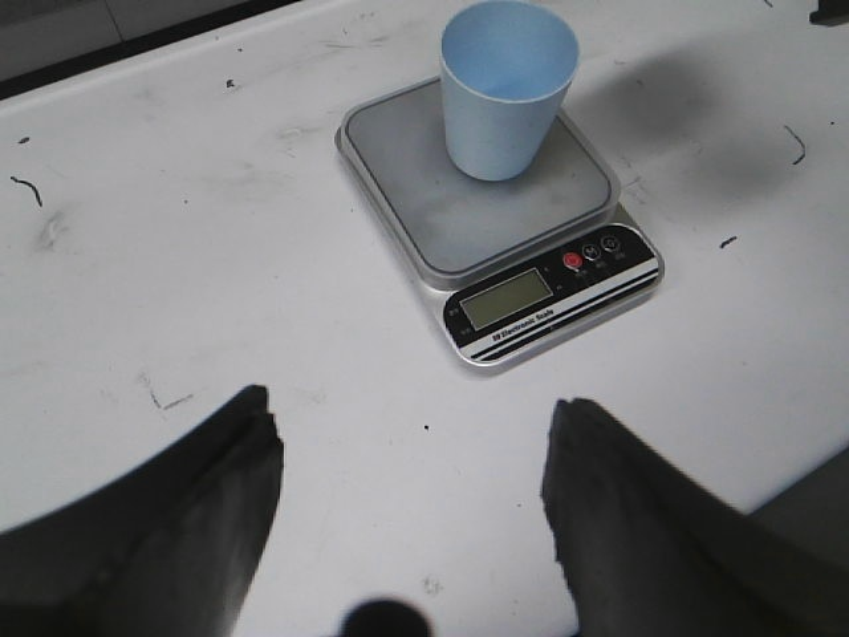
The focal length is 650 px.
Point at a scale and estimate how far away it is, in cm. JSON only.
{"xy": [525, 259], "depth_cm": 40.2}
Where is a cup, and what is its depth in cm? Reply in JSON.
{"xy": [508, 56], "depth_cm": 38.6}
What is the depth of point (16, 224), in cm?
42.8
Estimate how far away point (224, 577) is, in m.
0.094
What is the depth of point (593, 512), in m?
0.100
